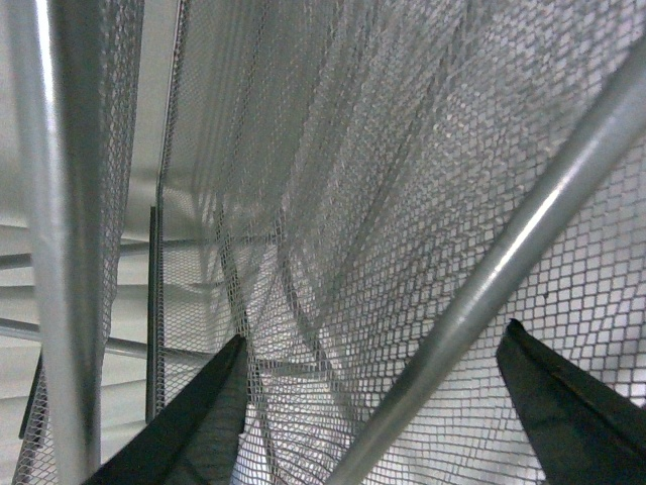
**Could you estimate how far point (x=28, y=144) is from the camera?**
About 6 centimeters from the camera.

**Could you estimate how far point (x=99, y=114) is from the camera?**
About 7 centimeters from the camera.

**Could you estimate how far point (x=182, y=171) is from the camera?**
About 39 centimeters from the camera.

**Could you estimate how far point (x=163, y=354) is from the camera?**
About 24 centimeters from the camera.

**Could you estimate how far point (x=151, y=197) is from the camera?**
About 39 centimeters from the camera.

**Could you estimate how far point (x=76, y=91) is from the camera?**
About 6 centimeters from the camera.

